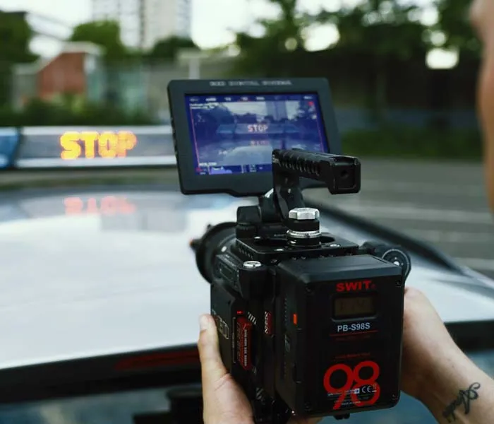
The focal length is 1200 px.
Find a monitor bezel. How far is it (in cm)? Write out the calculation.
Position in the image: (240, 89)
Edge pixels: (175, 150), (332, 103)
Size in the image = √((332 − 175)² + (150 − 103)²) = 164 px
Real size ≈ 17.2 cm
Distance = focal length × real size ÷ size in the image = 1200 × 17.2 ÷ 164 = 125.9 cm
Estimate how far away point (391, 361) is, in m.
1.053
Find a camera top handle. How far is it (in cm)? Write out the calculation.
Position in the image: (312, 169)
Edge pixels: (261, 200), (360, 166)
Size in the image = √((360 − 261)² + (200 − 166)²) = 105 px
Real size ≈ 9.6 cm
Distance = focal length × real size ÷ size in the image = 1200 × 9.6 ÷ 105 = 109.7 cm
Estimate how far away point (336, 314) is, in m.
1.025
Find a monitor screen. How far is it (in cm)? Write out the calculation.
Position in the image: (252, 130)
Edge pixels: (191, 137), (322, 121)
Size in the image = √((322 − 191)² + (137 − 121)²) = 132 px
Real size ≈ 14.1 cm
Distance = focal length × real size ÷ size in the image = 1200 × 14.1 ÷ 132 = 128.2 cm
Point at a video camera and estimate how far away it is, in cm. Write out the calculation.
Position in the image: (284, 256)
Edge pixels: (233, 81), (343, 417)
Size in the image = √((343 − 233)² + (417 − 81)²) = 354 px
Real size ≈ 32.5 cm
Distance = focal length × real size ÷ size in the image = 1200 × 32.5 ÷ 354 = 110.2 cm
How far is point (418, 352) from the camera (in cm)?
127.0
